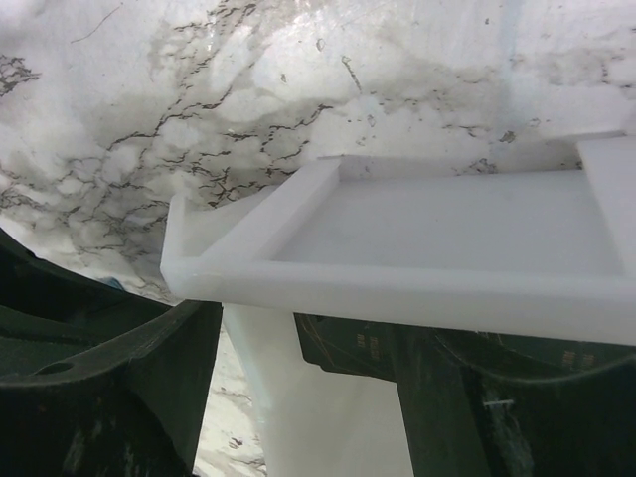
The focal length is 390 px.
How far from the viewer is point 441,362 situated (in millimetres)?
82

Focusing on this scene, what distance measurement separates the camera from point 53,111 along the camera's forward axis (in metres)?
0.20

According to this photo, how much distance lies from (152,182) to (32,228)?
0.13 metres

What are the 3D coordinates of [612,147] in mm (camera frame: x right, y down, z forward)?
(84, -27, 111)

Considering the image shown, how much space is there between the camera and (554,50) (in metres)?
0.11

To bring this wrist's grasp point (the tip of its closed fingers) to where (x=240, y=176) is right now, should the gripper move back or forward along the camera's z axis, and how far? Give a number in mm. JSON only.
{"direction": "forward", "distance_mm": 25}

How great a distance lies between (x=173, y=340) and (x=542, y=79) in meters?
0.13

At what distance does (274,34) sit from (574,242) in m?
0.12

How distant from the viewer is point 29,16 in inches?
6.72

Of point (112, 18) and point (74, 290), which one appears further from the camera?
point (74, 290)

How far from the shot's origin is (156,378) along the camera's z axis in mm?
88

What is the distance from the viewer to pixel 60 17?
0.541ft

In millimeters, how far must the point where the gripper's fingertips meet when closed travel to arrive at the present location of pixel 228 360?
135

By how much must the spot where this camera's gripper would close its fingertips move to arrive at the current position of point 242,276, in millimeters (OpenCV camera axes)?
(-14, -11, -51)

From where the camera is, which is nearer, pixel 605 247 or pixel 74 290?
pixel 605 247

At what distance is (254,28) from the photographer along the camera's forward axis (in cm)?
13.7

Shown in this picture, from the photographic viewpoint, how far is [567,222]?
0.313ft

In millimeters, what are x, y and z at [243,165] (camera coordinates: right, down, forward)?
(-34, -33, 170)

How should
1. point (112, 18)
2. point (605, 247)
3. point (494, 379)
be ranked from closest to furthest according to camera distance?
point (494, 379)
point (605, 247)
point (112, 18)

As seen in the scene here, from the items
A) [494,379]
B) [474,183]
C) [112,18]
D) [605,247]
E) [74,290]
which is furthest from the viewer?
[74,290]

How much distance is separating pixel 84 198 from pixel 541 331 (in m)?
0.24

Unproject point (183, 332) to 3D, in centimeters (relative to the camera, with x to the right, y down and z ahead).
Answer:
(-3.7, 2.4, 10.4)

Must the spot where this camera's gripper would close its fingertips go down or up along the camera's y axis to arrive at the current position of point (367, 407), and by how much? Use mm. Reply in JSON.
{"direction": "down", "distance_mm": 70}

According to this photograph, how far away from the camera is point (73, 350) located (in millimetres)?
144

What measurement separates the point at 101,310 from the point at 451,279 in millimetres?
178

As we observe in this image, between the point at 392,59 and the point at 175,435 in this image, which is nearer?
the point at 175,435

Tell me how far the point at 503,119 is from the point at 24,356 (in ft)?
0.59
